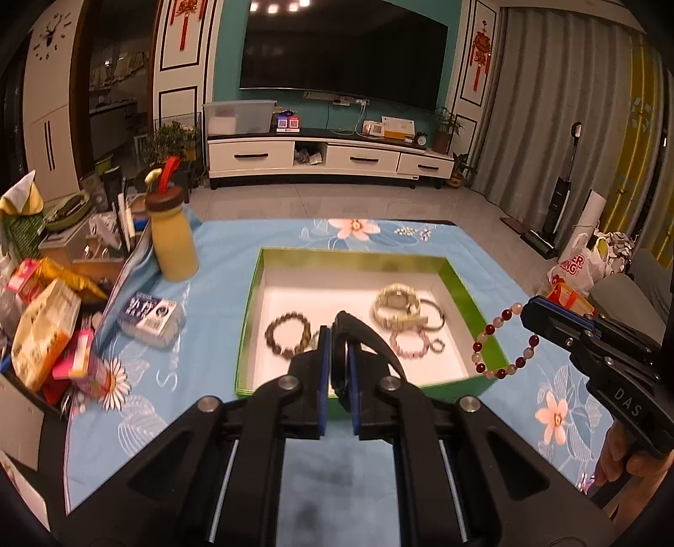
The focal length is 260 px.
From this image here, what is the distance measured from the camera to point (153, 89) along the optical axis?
48.37 inches

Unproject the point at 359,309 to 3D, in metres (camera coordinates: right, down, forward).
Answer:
(0.033, 0.061, 0.369)

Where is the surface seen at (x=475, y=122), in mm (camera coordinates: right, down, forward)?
(1467, -1526, 2144)

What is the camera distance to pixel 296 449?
0.676 feet

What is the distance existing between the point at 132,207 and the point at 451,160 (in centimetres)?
239.4

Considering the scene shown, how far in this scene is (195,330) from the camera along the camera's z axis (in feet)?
0.971

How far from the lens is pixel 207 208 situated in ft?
4.815

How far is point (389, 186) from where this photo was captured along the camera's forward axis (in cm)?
212.2

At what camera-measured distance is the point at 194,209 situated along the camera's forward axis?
56.62 inches

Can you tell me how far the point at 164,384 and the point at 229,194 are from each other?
5.424ft

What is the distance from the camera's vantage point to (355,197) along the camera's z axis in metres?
1.826

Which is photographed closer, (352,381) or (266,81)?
(352,381)

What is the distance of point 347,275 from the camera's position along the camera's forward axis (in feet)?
1.233

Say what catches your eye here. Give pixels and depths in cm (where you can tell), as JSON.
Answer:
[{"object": "black watch strap", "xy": [362, 337], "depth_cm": 10.8}, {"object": "green box", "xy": [464, 290], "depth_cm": 32.4}, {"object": "brown bead bracelet", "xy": [287, 335]}, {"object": "yellow bottle", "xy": [174, 240], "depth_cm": 32.7}, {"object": "pink bead bracelet", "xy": [411, 347]}, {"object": "table", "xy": [219, 261], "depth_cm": 41.0}]

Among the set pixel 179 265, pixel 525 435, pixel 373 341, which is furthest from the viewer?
pixel 179 265

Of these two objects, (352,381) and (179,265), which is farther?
(179,265)

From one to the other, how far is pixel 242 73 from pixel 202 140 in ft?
1.935

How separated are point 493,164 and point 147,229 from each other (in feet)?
9.484
